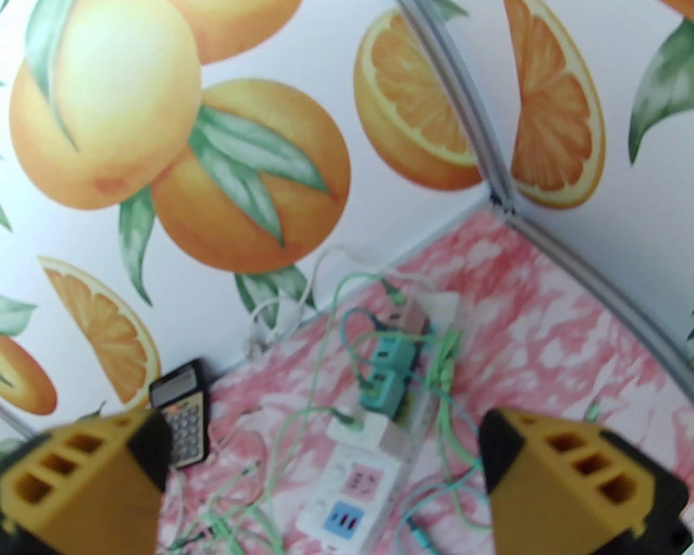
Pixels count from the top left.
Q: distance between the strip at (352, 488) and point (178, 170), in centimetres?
41.4
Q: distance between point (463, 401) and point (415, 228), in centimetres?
28.8
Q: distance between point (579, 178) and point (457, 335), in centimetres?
23.1
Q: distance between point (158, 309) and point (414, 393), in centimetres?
40.0
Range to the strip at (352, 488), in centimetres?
28.5
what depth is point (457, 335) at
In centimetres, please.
30.9
